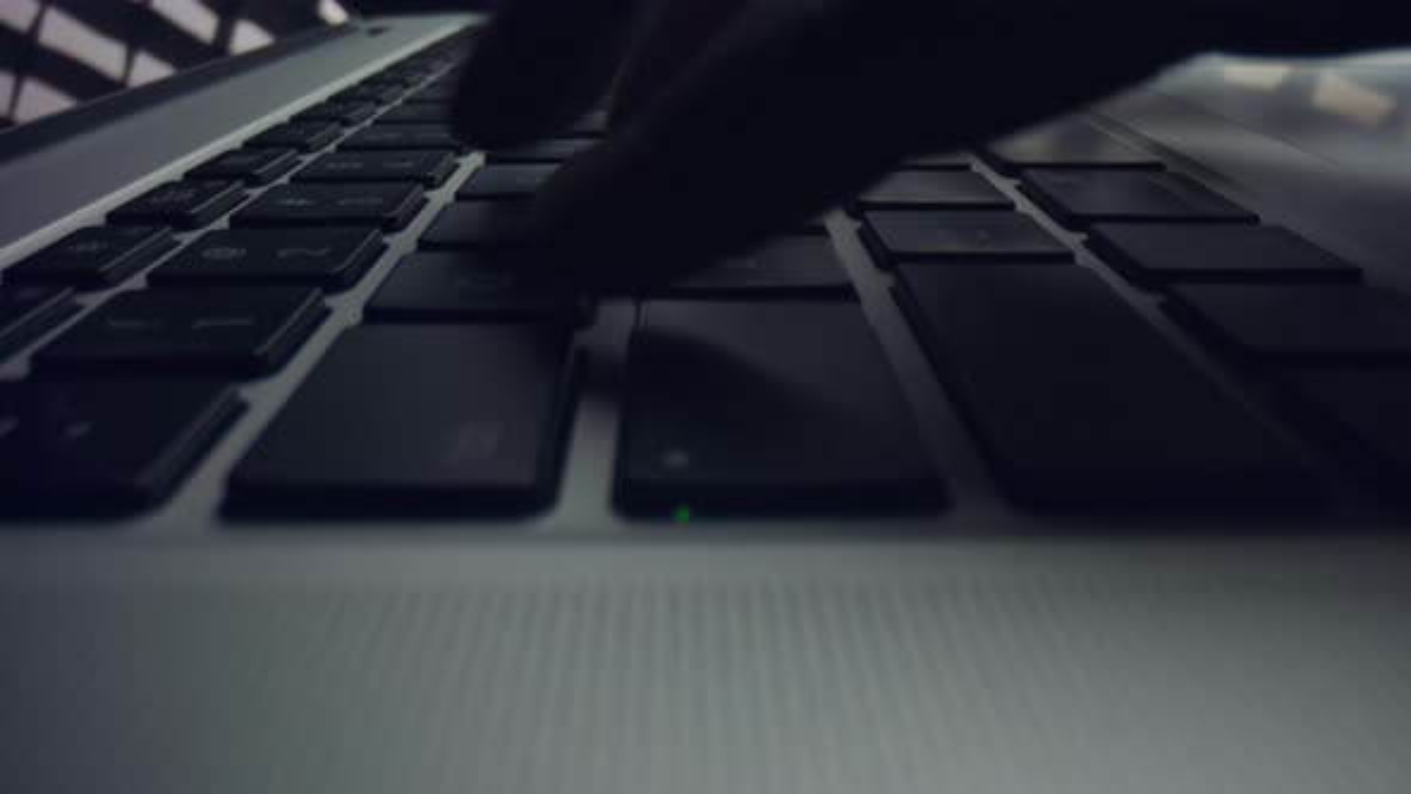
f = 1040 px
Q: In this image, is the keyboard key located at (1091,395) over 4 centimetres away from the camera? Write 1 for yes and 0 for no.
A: 1
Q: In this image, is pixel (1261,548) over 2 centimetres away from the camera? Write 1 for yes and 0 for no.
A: 1
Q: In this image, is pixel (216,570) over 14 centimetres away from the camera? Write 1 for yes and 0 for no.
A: 0
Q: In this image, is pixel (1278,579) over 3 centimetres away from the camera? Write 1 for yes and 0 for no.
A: 1
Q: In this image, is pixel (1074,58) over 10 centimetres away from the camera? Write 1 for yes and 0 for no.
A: 0
